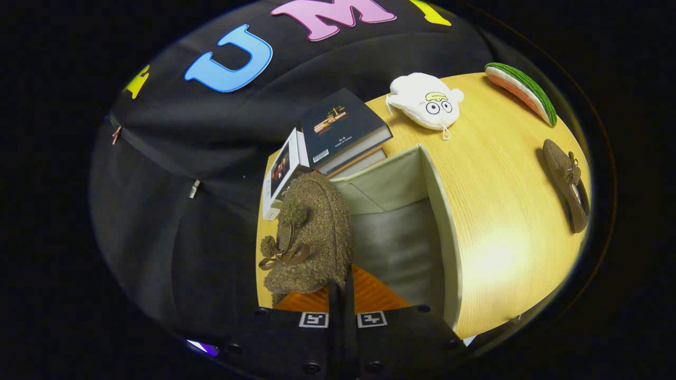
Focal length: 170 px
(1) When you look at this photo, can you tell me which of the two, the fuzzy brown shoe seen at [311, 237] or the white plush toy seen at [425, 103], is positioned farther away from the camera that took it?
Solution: The white plush toy.
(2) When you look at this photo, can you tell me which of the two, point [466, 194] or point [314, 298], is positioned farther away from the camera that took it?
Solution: Point [466, 194].
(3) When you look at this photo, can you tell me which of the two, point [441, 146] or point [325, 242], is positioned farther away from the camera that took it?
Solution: Point [441, 146].
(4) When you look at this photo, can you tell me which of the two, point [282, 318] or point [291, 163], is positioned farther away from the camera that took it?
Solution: Point [291, 163].
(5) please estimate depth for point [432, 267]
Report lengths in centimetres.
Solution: 23.6 cm.
